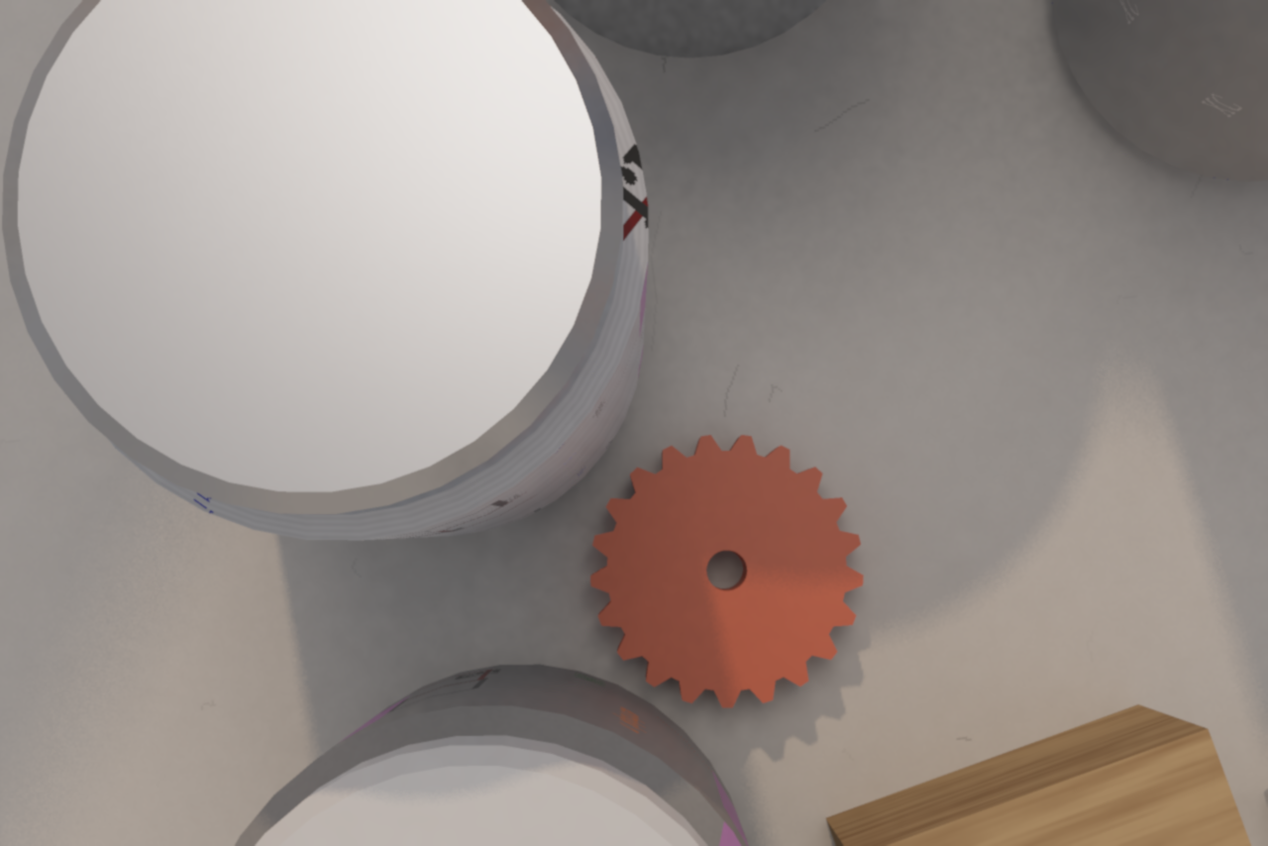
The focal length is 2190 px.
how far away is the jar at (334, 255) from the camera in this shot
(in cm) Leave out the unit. 19.9
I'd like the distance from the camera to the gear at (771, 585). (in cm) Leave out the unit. 32.7
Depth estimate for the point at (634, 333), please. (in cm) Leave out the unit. 23.1
